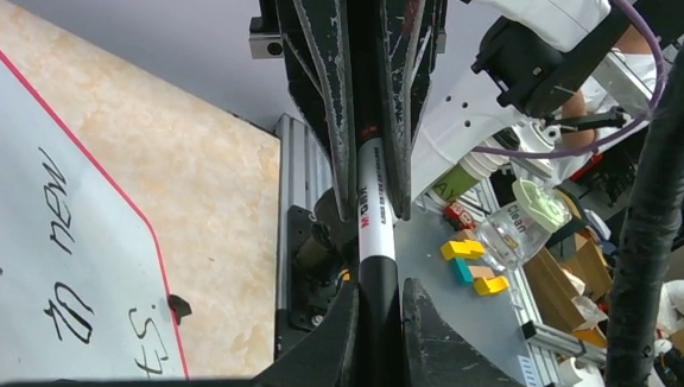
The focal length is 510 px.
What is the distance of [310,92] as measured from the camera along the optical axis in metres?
0.19

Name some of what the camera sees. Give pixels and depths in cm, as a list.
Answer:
- pen (377, 217): 15.2 cm

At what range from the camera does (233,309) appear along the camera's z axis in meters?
0.58

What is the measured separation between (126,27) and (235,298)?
43.7 cm

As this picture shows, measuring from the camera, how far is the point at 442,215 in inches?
40.07

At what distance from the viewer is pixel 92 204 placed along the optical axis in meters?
0.40

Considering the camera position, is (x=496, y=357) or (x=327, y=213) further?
(x=496, y=357)

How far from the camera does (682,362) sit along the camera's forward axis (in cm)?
93.5

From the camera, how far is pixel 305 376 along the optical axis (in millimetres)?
81

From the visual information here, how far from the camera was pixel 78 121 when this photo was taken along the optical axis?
62.3cm

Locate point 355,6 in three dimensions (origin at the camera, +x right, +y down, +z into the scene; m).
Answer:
(0.005, -0.057, 0.162)

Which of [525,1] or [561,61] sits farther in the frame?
[561,61]

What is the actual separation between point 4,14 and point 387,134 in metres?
0.68

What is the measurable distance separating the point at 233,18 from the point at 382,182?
0.68 meters

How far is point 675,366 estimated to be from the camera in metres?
0.95

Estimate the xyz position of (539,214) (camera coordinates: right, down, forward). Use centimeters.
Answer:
(36.2, 3.8, 91.1)

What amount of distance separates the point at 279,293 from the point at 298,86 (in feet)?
1.55

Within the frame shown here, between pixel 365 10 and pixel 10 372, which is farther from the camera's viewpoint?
pixel 10 372
